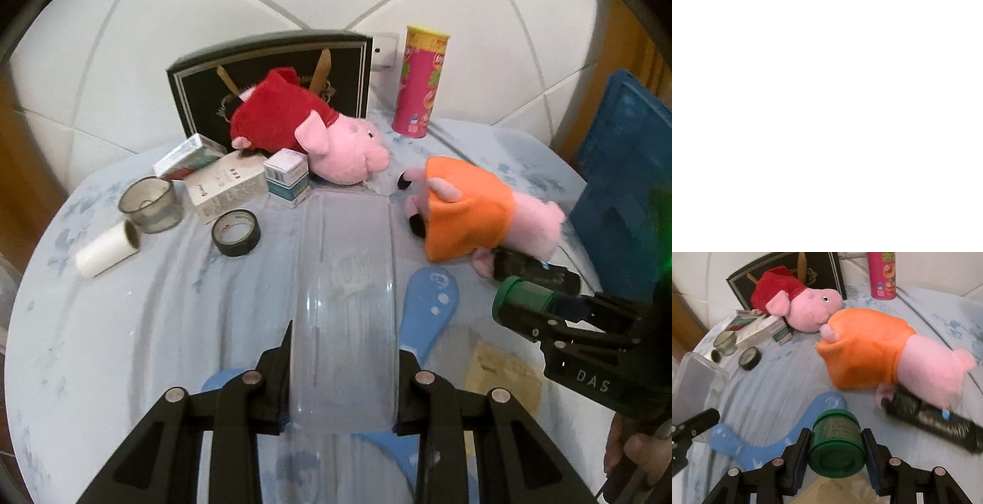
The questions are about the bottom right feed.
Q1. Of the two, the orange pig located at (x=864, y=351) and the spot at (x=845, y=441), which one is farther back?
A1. orange pig located at (x=864, y=351)

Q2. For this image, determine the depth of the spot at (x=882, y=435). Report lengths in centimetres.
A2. 17.1

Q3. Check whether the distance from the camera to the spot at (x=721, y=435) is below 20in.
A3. yes

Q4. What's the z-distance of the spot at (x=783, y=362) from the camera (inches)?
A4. 11.2

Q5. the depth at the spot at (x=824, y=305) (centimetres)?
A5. 26.2

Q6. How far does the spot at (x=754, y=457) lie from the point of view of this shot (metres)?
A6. 0.187

